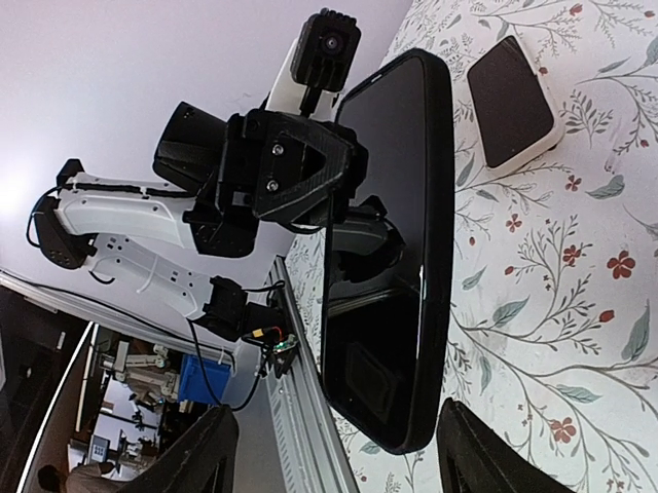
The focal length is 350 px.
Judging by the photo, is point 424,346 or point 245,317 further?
point 245,317

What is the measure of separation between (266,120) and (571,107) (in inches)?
8.58

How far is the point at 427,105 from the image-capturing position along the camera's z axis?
0.106 meters

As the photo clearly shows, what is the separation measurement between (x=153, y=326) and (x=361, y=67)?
30.00 inches

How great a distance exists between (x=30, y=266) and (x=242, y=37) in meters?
0.717

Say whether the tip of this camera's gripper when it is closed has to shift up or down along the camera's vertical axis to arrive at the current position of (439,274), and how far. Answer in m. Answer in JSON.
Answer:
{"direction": "up", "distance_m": 0.043}

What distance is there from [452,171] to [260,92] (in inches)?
24.72

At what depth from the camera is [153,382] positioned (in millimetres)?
1211

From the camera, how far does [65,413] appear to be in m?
3.478

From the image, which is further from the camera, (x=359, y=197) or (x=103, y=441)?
(x=103, y=441)

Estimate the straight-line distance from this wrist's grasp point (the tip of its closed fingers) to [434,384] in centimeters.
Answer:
3.4

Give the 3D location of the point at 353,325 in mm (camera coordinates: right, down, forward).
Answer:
(9, 33, 143)

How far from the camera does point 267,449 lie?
47.3 cm

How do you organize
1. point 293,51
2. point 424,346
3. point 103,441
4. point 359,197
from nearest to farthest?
1. point 424,346
2. point 359,197
3. point 293,51
4. point 103,441

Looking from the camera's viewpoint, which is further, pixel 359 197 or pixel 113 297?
pixel 113 297

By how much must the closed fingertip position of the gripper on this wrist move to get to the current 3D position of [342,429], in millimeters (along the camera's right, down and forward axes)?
(11, 140, 237)

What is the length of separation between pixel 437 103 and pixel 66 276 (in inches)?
34.40

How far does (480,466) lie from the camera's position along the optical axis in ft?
0.198

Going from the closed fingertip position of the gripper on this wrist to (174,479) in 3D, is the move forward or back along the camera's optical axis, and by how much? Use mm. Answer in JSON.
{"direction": "back", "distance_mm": 37}

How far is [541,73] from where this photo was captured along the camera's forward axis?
23.7 cm

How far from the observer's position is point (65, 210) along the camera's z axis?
1.055ft

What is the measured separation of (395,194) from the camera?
0.122 meters

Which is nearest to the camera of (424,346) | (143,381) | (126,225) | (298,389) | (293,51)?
(424,346)

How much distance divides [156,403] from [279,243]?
11.457 ft

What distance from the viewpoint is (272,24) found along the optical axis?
23.27 inches

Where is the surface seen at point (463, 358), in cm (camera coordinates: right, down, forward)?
(9.6, 8.3, 23.3)

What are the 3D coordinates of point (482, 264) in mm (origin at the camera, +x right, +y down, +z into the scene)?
(115, 15, 248)
